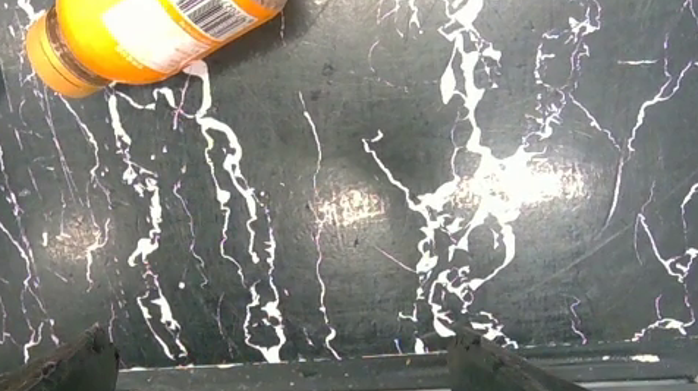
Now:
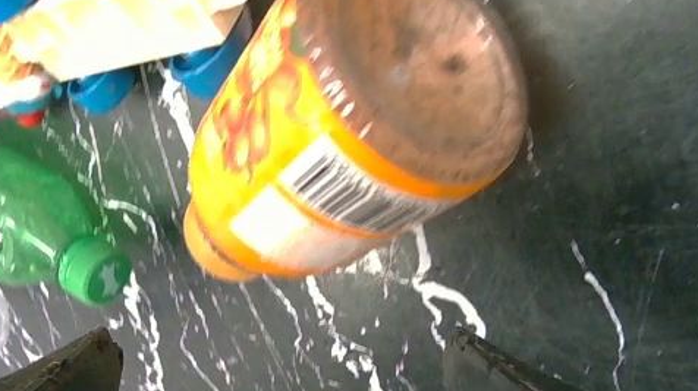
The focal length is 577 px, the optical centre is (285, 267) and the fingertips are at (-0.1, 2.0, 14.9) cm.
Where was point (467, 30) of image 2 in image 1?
out of view
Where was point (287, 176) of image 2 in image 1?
out of view
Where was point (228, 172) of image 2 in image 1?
out of view
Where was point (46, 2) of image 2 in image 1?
out of view
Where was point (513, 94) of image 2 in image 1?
out of view
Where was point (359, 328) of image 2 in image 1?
[150, 155]
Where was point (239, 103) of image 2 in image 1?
out of view
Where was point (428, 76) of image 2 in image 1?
out of view
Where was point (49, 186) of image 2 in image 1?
out of view
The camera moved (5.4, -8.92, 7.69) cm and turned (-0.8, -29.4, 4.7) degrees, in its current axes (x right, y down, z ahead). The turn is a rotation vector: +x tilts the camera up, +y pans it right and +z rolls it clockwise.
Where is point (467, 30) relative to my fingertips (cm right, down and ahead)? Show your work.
Same point in image 1: out of view, so can't triangulate
Depth by eye ≈ 13.6 cm
Right of the camera = (x - centre x) * depth / focal length = (467 - 285) * 13.6 / 577 = 4.3 cm
Down from the camera = (y - centre y) * depth / focal length = (30 - 267) * 13.6 / 577 = -5.6 cm
Offset = (right, down, depth) - fingertips = (4.3, -5.6, 13.6) - (-0.1, 2.0, 14.9) = (4.4, -7.6, -1.3) cm
Would the fingertips close on that exact spot? no
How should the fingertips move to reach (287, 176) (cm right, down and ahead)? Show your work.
Same point in image 1: out of view, so can't triangulate
Depth by eye ≈ 12.7 cm
Right of the camera = (x - centre x) * depth / focal length = (287 - 285) * 12.7 / 577 = 0.0 cm
Down from the camera = (y - centre y) * depth / focal length = (176 - 267) * 12.7 / 577 = -2.0 cm
Offset = (right, down, depth) - fingertips = (0.0, -2.0, 12.7) - (-0.1, 2.0, 14.9) = (0.1, -4.0, -2.2) cm
Would the fingertips close on that exact spot? no
